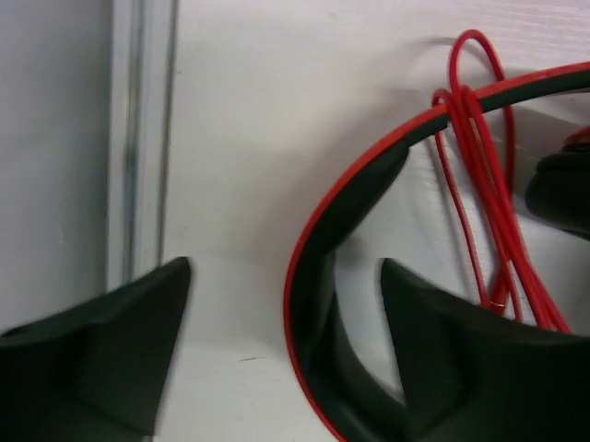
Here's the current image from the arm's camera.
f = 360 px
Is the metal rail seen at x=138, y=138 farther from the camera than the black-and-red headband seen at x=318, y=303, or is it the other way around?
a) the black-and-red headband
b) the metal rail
b)
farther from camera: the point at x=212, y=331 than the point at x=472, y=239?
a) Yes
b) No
a)
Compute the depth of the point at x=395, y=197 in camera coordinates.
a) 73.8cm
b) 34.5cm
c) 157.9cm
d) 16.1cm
d)
